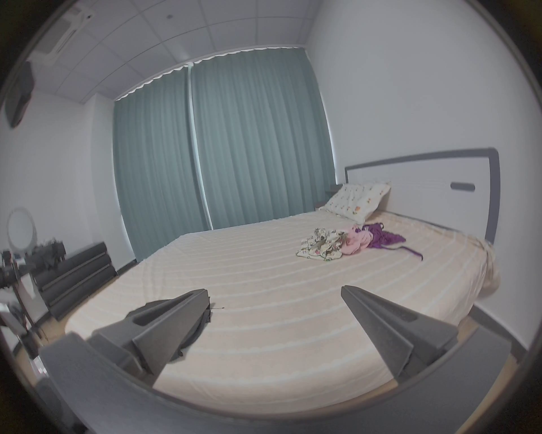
depth check: pixel column 144, row 149 beyond pixel column 324, row 252?
Answer:
yes
Guess how far pixel column 331, row 188 is from the lens. Report lengths in m. Tell me briefly.
Answer:
1.9 m from the camera.
How much distance separates the camera from pixel column 273, row 135? Report lengths in m. Tell me briefly.
Answer:
1.7 m.
Quick check: how far is pixel column 228, row 230 from pixel column 273, row 135? Report lengths in m. Tell me briefly.
Answer:
It comes to 1.3 m.
